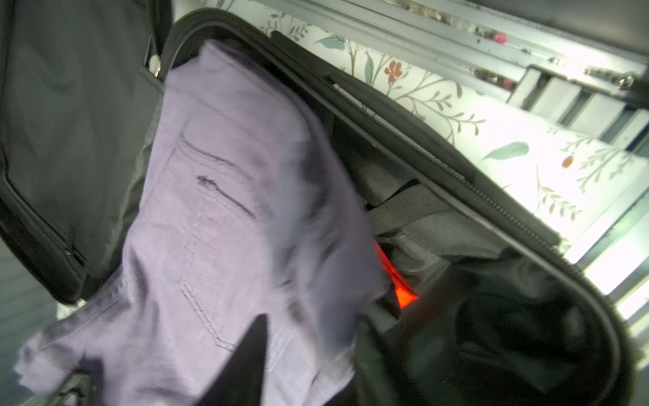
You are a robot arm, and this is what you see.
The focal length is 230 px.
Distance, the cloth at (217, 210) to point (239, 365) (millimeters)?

128 mm.

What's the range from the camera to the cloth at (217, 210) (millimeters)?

177 mm.

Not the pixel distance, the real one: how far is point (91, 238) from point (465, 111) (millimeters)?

422 mm.

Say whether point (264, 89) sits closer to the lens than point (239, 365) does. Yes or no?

No.

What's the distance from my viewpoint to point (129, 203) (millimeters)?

218 mm.

